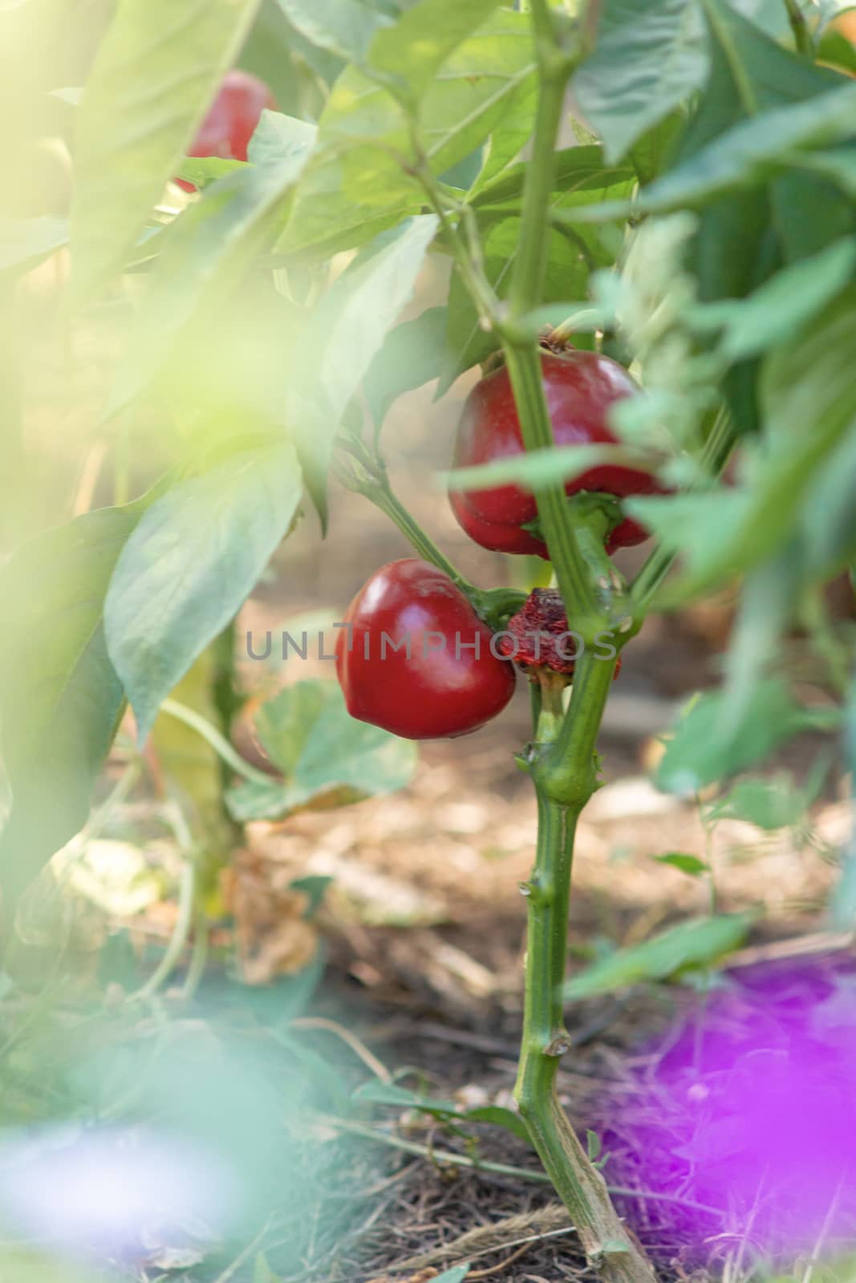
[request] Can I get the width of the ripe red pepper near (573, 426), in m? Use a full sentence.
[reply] To grasp the ripe red pepper near (573, 426), the gripper must open about 0.049 metres.
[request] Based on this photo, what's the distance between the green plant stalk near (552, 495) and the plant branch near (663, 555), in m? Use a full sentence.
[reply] The distance separating the green plant stalk near (552, 495) and the plant branch near (663, 555) is roughly 0.034 metres.
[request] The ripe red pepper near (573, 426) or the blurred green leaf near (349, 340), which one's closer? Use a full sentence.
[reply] Checking the blurred green leaf near (349, 340) against the ripe red pepper near (573, 426), the one with less depth is the blurred green leaf.
